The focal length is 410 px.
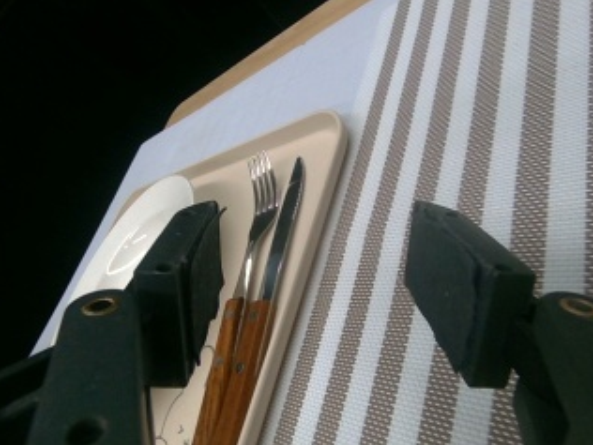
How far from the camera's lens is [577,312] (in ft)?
0.227

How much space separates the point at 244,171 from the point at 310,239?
133 millimetres

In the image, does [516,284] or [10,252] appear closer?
[516,284]

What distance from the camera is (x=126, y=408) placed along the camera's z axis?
49 mm

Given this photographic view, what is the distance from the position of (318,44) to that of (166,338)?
0.339m

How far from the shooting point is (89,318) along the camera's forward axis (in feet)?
0.214

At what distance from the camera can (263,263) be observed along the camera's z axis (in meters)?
0.249

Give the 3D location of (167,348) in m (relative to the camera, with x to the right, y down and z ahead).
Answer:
(-0.024, 0.023, 0.075)

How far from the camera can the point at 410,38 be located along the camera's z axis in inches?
10.22

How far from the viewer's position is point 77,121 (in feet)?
3.820

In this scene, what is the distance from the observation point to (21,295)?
3.459 ft

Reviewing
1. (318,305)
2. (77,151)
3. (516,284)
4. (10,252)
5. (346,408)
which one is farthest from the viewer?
(77,151)

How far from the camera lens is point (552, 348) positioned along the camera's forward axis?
6.4 centimetres

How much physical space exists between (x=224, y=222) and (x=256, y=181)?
0.046m

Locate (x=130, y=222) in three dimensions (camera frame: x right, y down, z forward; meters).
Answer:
(-0.157, 0.000, 0.380)

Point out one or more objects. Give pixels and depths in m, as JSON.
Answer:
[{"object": "wooden handles", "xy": [237, 365], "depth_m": 0.204}]

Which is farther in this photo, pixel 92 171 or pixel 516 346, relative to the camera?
pixel 92 171

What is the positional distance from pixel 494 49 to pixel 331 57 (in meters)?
0.150
